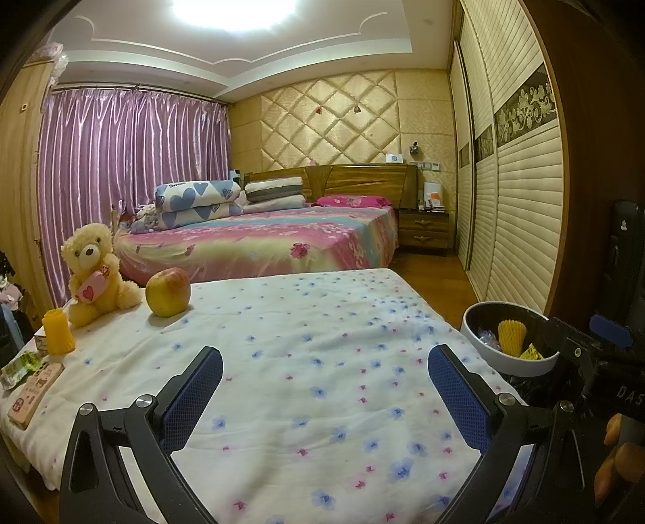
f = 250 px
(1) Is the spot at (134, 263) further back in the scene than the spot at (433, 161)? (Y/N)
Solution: N
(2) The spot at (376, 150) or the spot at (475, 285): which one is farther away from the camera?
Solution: The spot at (376, 150)
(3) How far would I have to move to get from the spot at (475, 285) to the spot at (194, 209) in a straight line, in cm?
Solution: Around 224 centimeters
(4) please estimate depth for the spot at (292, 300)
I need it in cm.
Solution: Around 46 centimeters
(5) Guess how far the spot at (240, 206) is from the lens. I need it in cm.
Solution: Around 217 centimeters
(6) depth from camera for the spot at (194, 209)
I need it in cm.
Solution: Around 181 centimeters
